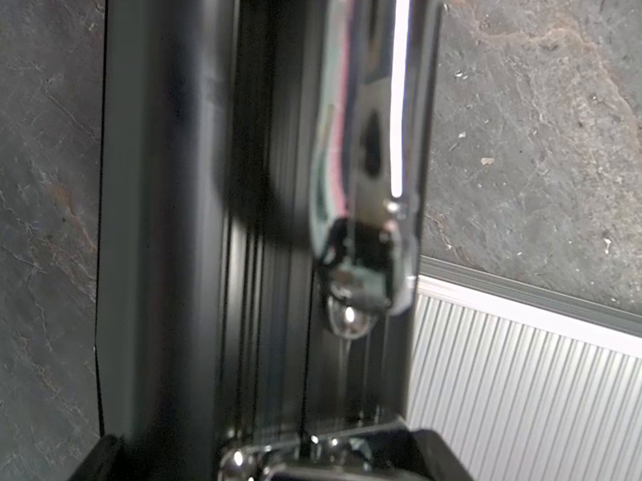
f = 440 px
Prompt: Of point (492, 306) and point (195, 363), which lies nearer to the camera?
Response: point (195, 363)

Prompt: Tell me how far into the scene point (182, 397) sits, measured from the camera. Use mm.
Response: about 74 mm

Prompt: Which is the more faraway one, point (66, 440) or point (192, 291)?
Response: point (66, 440)

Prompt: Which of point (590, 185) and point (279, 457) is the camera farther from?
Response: point (590, 185)

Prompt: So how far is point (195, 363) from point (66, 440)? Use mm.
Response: about 310 mm

